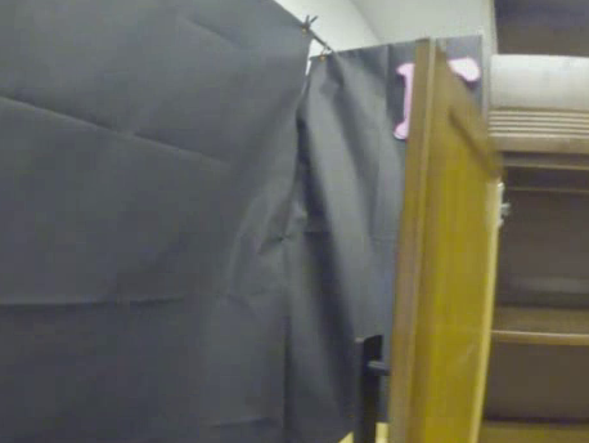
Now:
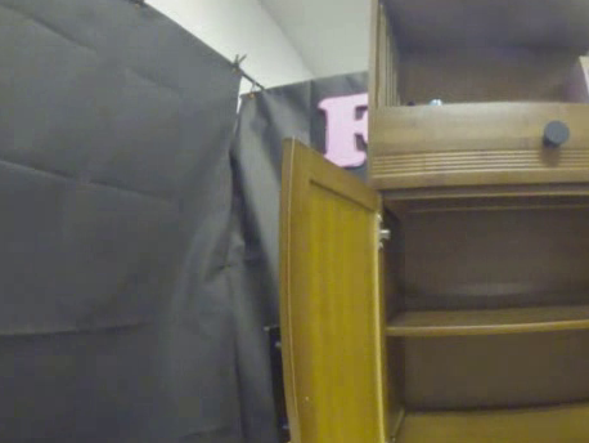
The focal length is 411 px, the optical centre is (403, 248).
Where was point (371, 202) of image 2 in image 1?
[493, 165]
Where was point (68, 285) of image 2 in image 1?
[99, 250]
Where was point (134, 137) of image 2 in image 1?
[190, 90]
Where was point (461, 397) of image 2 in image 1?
[545, 407]
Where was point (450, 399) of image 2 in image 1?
[533, 409]
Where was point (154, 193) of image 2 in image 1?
[209, 153]
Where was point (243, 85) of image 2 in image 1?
[313, 47]
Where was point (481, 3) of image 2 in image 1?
out of view
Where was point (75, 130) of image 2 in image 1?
[121, 79]
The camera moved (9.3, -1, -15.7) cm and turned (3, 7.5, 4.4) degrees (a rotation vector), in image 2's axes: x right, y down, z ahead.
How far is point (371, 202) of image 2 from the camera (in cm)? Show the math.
Match in image 1: (493, 165)
Lens distortion: too large to triangulate
Depth by eye ~ 65.9 cm
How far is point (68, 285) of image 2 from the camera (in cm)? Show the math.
Match in image 1: (99, 250)
Lens distortion: too large to triangulate
Depth by eye ~ 83.3 cm
